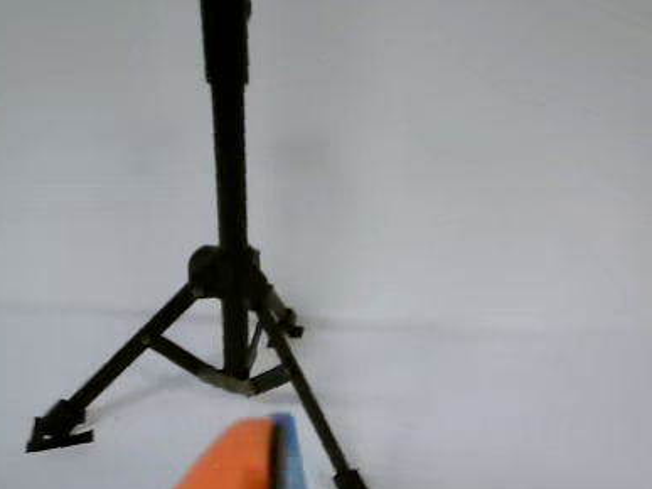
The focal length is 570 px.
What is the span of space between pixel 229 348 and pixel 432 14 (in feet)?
0.74

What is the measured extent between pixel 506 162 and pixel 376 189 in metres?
0.09

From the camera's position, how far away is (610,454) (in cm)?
31.2

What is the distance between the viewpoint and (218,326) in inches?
15.93

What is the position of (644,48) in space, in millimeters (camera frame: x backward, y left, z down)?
(-349, -191, -117)

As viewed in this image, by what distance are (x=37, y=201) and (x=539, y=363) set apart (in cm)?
35.6

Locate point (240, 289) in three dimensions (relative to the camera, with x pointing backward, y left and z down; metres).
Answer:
(-0.285, 0.043, 0.022)

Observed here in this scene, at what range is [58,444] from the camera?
12.02 inches

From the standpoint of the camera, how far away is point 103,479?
28.8 cm

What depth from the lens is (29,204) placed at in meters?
0.40

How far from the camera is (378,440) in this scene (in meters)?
0.32

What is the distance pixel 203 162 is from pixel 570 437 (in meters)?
0.28

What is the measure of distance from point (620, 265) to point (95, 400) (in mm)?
354

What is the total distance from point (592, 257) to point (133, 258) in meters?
0.32

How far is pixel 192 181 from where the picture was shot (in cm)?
38.5

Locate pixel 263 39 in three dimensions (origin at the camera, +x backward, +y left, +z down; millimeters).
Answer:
(-358, 37, -122)

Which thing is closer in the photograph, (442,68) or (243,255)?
(243,255)

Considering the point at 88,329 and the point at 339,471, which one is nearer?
the point at 339,471

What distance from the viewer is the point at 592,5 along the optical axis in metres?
0.34

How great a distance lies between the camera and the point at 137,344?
0.977ft
